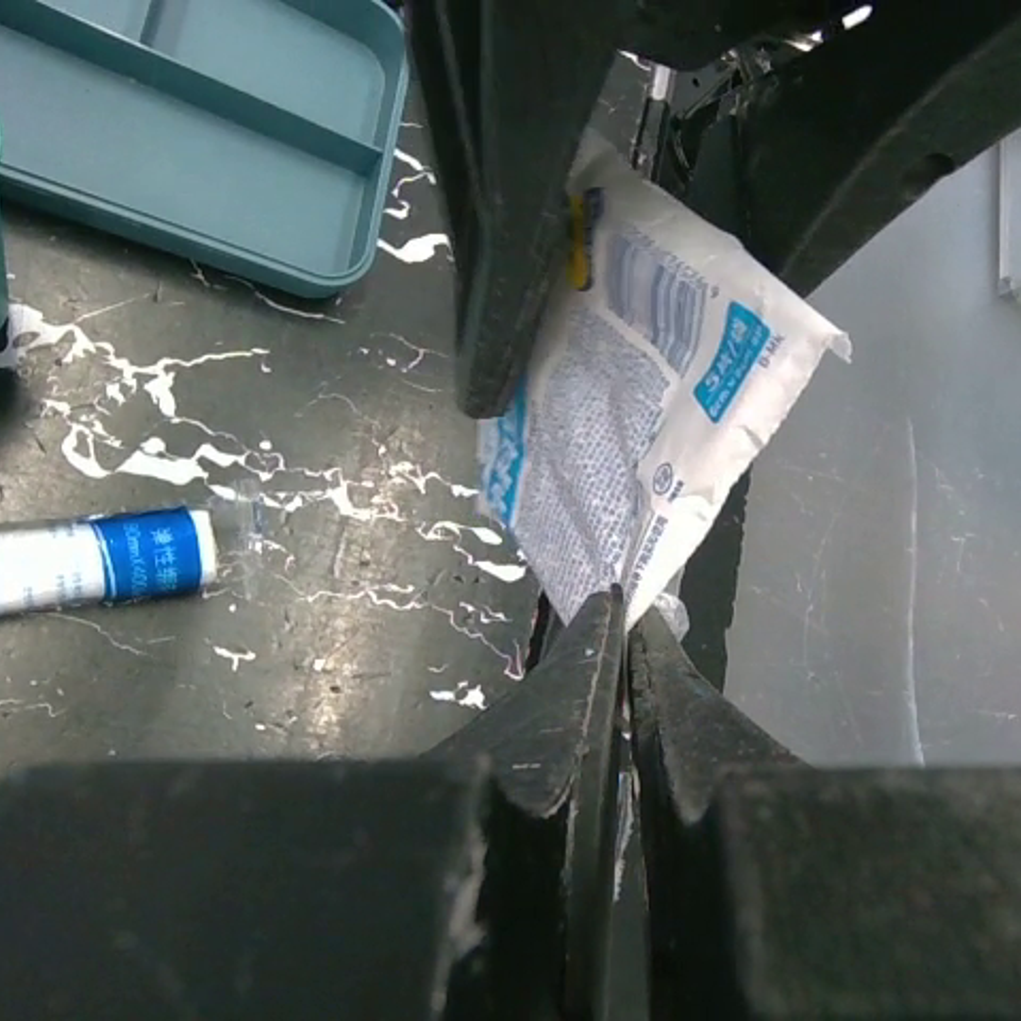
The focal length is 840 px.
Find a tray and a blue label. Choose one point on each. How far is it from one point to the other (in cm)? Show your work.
Tray: pixel (218, 132), depth ≈ 37.3 cm
Blue label: pixel (747, 335), depth ≈ 11.3 cm
Gap in the image plane ≈ 25.2 cm
Depth gap = 37.3 − 11.3 = 26.0 cm
Distance = √(gap in the image plane² + depth gap²) = √(25.2² + 26.0²) = 36.2 cm
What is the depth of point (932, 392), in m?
0.643
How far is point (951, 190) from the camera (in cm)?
70.7
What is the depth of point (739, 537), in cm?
50.7
